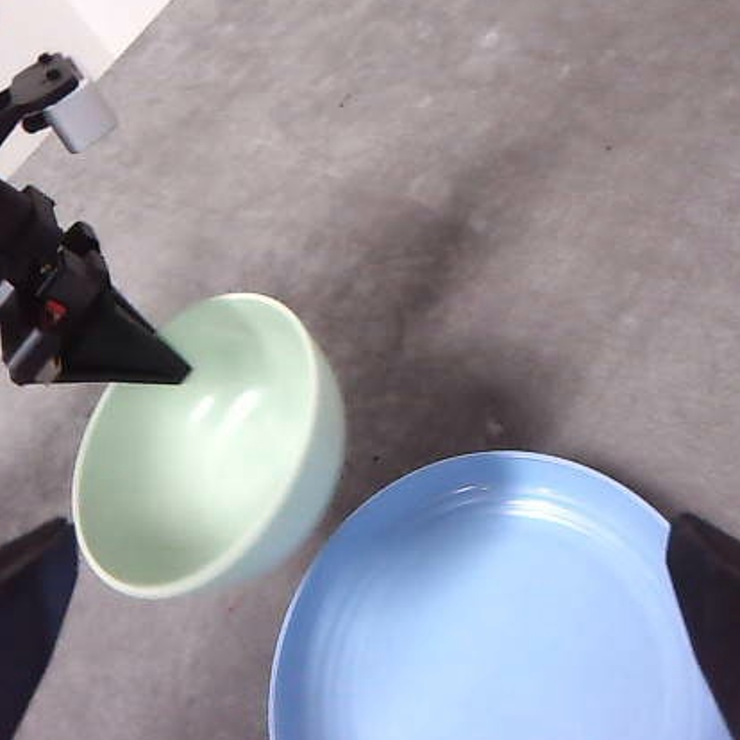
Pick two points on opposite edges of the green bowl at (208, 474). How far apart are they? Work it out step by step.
True span ~ 12.6 cm
Edge pixels: (96, 571), (318, 349)
Apparent span = sqrt((318 - 96)**2 + (571 - 349)**2) = 314 px
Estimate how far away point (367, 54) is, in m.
0.665
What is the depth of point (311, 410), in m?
0.316
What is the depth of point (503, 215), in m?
0.503
